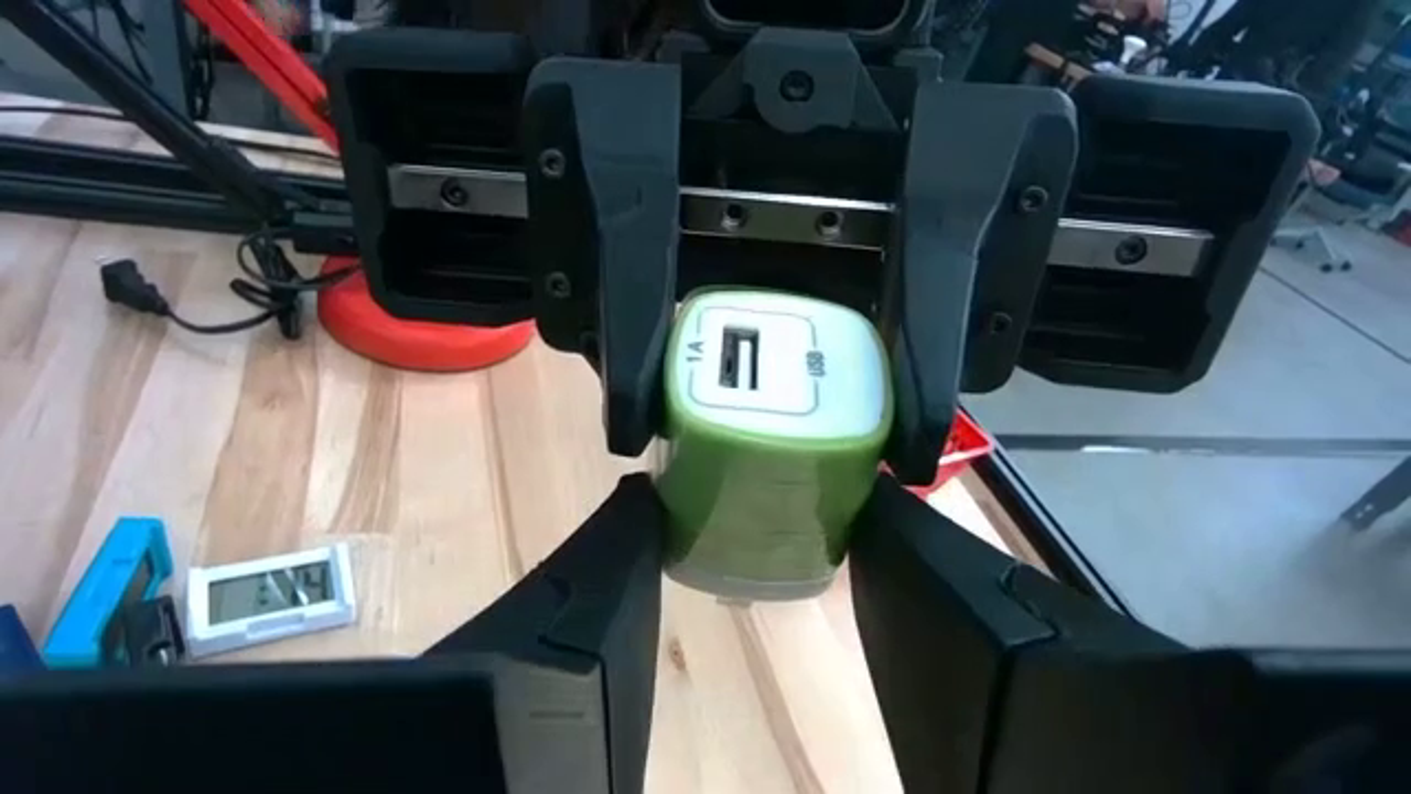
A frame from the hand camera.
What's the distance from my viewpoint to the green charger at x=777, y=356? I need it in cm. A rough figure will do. 9
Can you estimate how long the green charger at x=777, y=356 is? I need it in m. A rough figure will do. 0.04
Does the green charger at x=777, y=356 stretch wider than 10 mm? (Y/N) Y.
